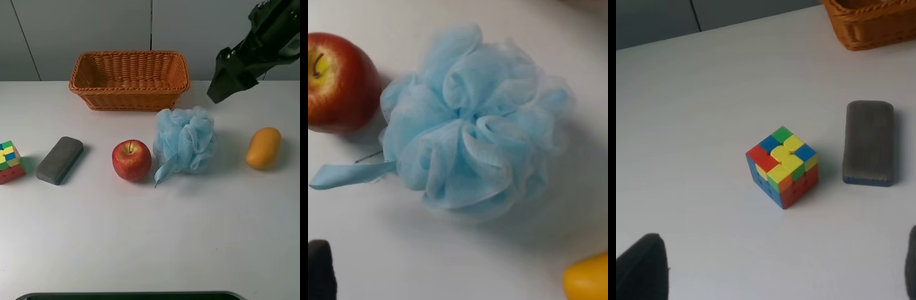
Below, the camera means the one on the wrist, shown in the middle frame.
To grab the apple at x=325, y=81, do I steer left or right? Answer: Left
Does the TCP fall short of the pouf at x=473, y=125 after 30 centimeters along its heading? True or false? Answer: False
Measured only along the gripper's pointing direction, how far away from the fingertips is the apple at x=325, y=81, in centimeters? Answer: 17.8 centimeters
